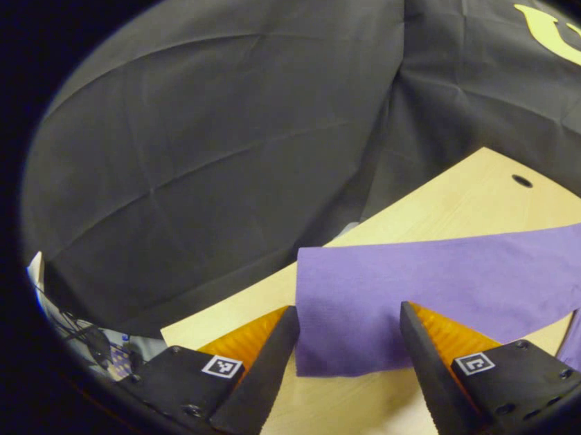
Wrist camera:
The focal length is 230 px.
From the camera's viewpoint, the closer of point (243, 139) and point (396, 322) is point (396, 322).
From where the picture was taken, point (386, 52) is about 0.606 meters away.
distance from point (253, 173) to point (332, 135) is roughly 0.321 meters
distance from point (243, 139) to point (386, 52) is roughly 0.717 meters
From the look of it, point (332, 135) is 0.728 meters from the camera.
The camera's distance to point (253, 173) is greater than its distance to point (248, 310) by 0.461 meters.
In camera coordinates, point (323, 185) has a depth of 0.833 meters.
